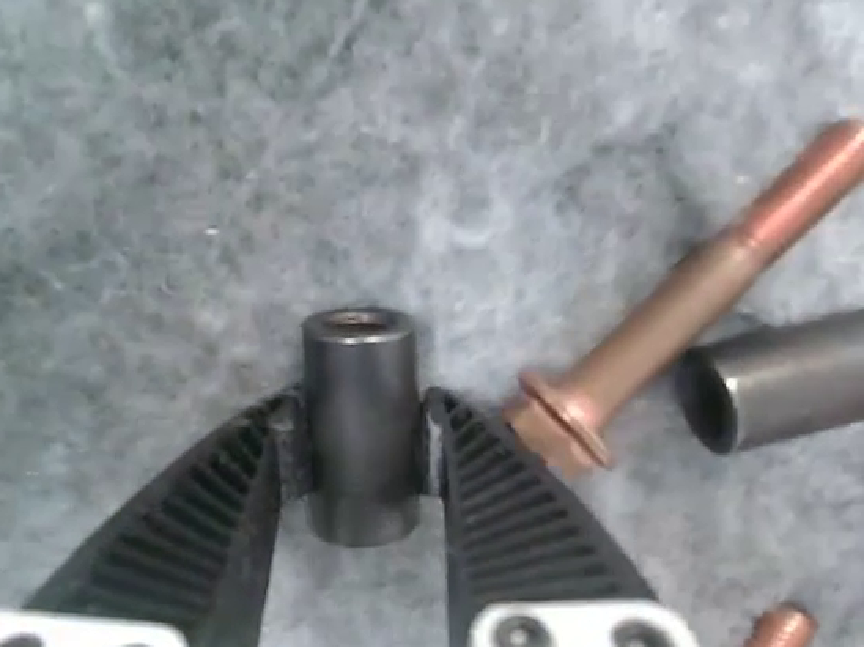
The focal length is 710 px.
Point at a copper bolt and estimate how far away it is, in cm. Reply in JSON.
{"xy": [786, 630], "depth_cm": 14.8}
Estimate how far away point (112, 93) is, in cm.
11.3
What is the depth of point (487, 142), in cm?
12.1
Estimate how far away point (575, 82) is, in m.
0.120
